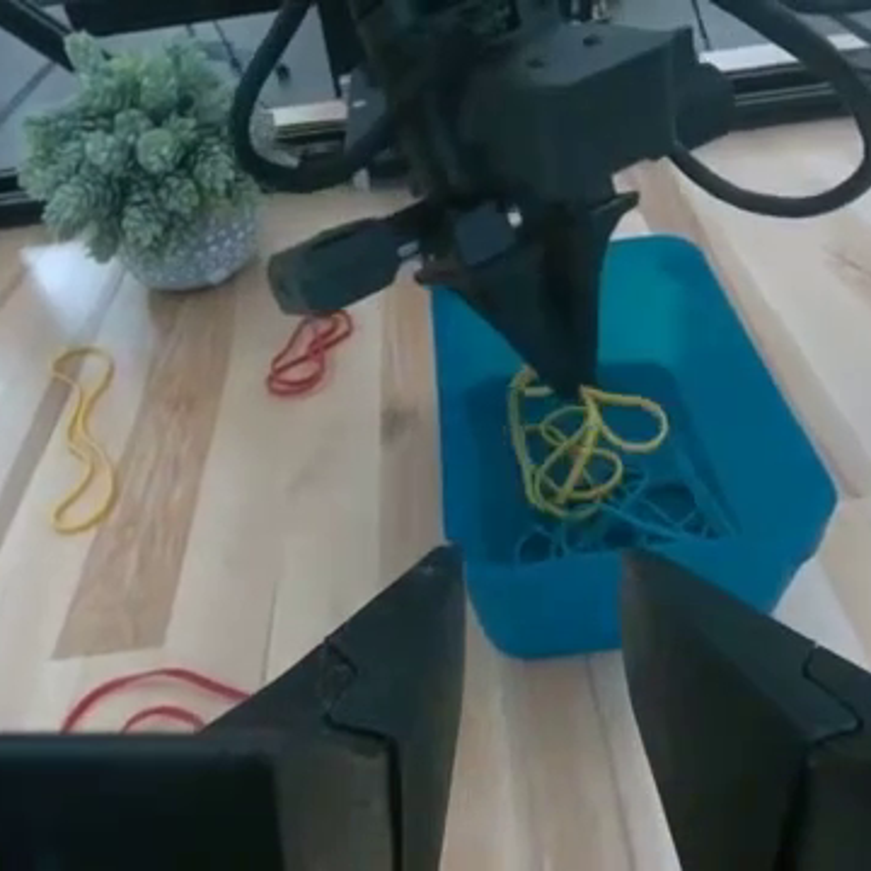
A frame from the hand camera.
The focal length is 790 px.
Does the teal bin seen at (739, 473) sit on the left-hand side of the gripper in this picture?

No

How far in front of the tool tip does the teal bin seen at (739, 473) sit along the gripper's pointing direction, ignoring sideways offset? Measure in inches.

The remaining forward travel before the fingers are even with the teal bin seen at (739, 473) is 8.0 in.

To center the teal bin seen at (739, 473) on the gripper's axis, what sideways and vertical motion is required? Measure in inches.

The alignment correction needed for the teal bin seen at (739, 473) in the tool frame is 3.9 in to the right and 2.8 in down.

